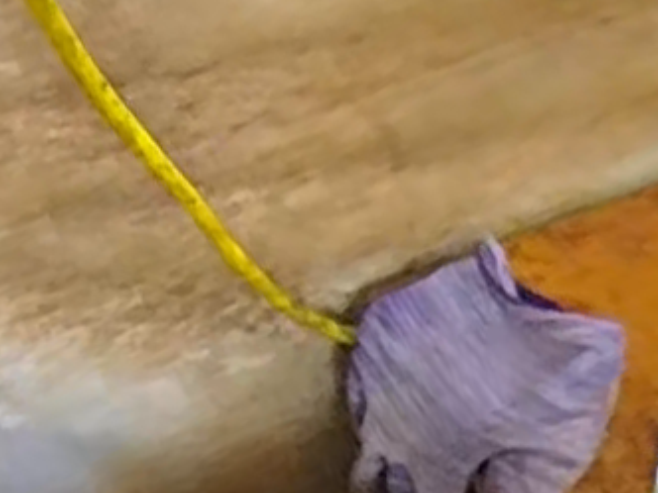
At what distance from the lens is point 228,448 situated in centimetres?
62.2

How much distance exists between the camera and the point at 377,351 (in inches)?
22.16

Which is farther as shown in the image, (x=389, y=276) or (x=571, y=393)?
(x=389, y=276)

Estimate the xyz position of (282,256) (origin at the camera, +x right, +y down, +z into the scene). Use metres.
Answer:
(-0.020, 0.004, 0.557)

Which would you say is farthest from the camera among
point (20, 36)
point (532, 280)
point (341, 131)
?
point (532, 280)

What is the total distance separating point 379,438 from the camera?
1.863ft

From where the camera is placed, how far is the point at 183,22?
44.3cm

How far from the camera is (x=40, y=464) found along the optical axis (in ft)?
1.822

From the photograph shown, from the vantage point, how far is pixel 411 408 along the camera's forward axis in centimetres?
55.2

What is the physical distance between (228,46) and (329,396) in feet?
0.746

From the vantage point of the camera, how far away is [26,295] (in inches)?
19.24

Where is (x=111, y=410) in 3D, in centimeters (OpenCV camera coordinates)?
(-9.2, 6.9, 55.8)

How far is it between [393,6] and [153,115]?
0.102 meters

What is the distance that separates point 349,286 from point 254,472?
0.113 meters

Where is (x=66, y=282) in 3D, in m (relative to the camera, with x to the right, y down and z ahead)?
(-0.098, 0.013, 0.494)

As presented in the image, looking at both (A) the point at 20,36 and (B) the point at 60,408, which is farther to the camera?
(B) the point at 60,408

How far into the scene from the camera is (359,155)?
0.542 m

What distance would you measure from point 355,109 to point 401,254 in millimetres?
100

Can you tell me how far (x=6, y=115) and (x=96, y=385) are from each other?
152 mm

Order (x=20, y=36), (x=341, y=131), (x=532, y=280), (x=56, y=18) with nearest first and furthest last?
1. (x=56, y=18)
2. (x=20, y=36)
3. (x=341, y=131)
4. (x=532, y=280)

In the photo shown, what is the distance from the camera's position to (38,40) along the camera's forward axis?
41.4 centimetres

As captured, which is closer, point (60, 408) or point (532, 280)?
point (60, 408)

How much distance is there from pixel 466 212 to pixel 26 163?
233 mm
